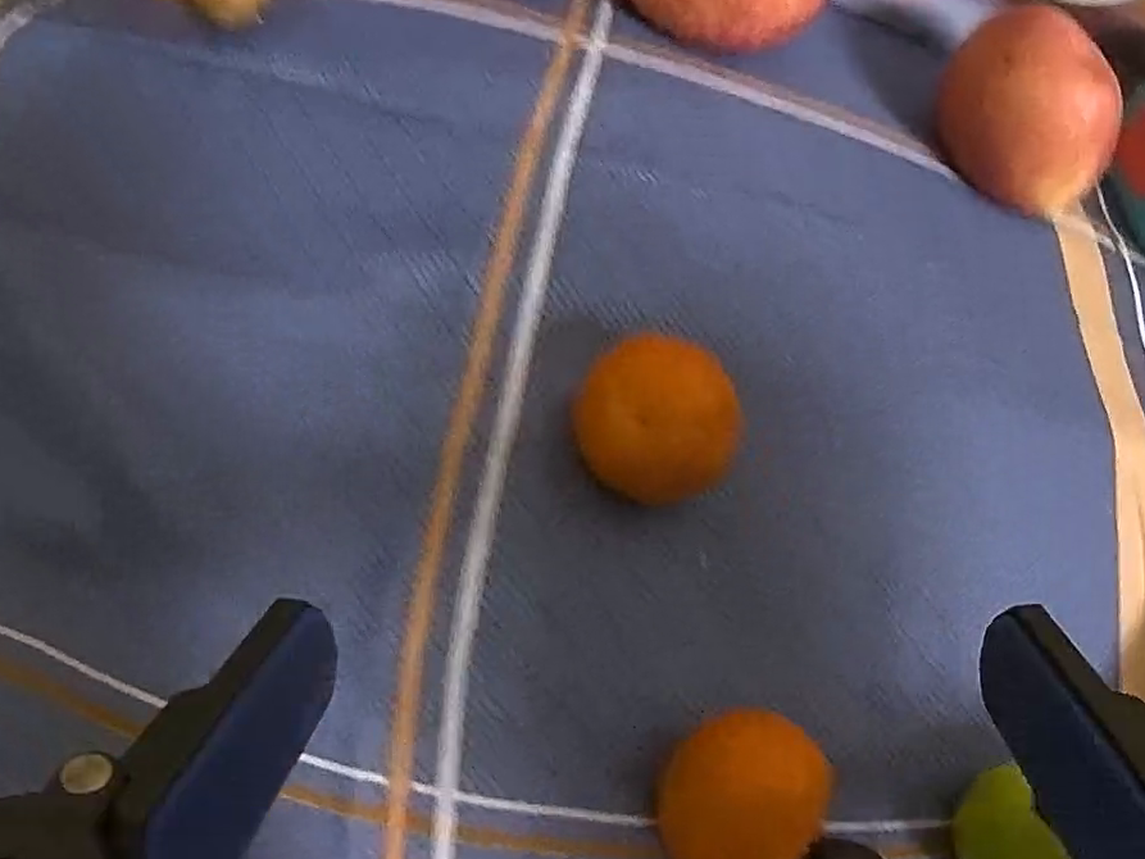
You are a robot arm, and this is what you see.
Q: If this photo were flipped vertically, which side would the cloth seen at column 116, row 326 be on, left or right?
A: left
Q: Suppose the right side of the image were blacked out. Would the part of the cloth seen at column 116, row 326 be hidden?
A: no
